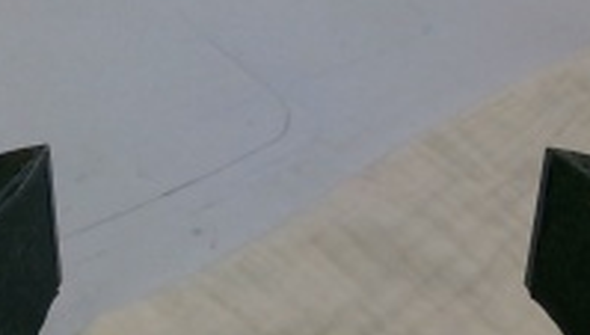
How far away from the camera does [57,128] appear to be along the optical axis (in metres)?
0.220

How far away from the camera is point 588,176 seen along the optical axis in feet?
0.296

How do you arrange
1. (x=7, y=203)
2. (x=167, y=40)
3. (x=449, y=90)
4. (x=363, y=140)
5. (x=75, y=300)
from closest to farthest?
1. (x=7, y=203)
2. (x=75, y=300)
3. (x=363, y=140)
4. (x=167, y=40)
5. (x=449, y=90)

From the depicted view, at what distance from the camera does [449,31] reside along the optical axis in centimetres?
35.1

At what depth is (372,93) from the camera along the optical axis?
0.286 m

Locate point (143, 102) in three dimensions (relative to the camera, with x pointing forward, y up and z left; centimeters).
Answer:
(24.3, 2.5, 5.8)

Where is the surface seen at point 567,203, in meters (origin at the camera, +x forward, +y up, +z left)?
(0.095, -0.005, -0.038)

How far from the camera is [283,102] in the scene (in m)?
0.265

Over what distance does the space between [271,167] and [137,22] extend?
0.107 meters

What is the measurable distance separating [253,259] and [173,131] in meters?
0.064

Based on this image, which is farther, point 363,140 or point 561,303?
point 363,140

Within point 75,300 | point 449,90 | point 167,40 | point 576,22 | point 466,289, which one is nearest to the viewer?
point 75,300

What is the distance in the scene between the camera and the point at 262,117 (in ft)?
0.830

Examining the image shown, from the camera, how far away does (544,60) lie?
0.349 meters

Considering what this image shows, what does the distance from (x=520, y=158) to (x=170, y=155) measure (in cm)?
14.4

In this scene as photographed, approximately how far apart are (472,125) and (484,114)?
14 mm

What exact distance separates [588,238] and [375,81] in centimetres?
21.0

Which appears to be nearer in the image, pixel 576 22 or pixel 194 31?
pixel 194 31

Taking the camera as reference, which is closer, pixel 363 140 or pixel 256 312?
pixel 256 312

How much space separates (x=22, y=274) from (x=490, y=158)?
8.58 inches

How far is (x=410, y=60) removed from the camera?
31.6 centimetres

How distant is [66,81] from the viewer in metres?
0.241

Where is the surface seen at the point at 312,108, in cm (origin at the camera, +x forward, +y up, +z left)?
(26.6, 2.4, -0.7)
